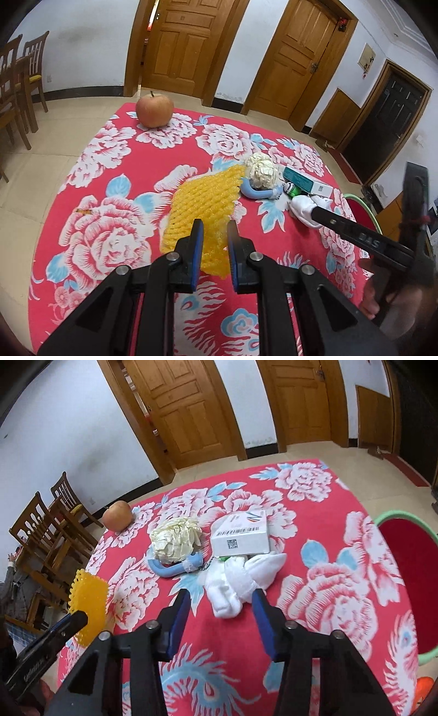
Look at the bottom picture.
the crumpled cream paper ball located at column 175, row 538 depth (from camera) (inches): 7.3
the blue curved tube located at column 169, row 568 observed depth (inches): 7.6
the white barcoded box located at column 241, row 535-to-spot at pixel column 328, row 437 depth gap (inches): 51.5
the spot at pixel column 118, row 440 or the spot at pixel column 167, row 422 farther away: spot at pixel column 167, row 422
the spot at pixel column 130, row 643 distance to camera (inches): 2.5
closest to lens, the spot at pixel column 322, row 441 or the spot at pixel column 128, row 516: spot at pixel column 128, row 516
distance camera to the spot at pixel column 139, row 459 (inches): 58.3
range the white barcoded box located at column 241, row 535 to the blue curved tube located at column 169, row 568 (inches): 4.0
